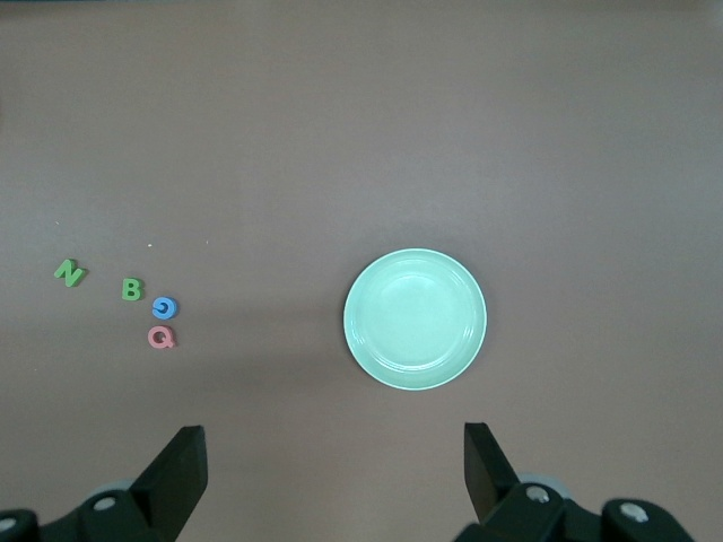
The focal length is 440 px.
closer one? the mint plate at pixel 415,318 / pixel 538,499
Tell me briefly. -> Pixel 538,499 is closer to the camera.
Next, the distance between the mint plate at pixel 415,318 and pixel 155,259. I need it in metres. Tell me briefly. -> Straight line: 0.377 m.
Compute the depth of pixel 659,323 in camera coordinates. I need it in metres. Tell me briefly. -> About 0.630 m from the camera.
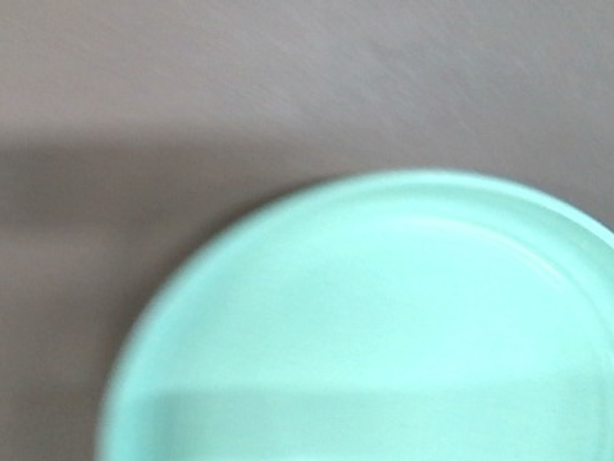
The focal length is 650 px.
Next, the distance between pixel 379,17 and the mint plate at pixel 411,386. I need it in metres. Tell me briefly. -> Straight line: 0.120 m.
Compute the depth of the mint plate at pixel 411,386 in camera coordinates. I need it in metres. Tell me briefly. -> About 0.225 m from the camera.
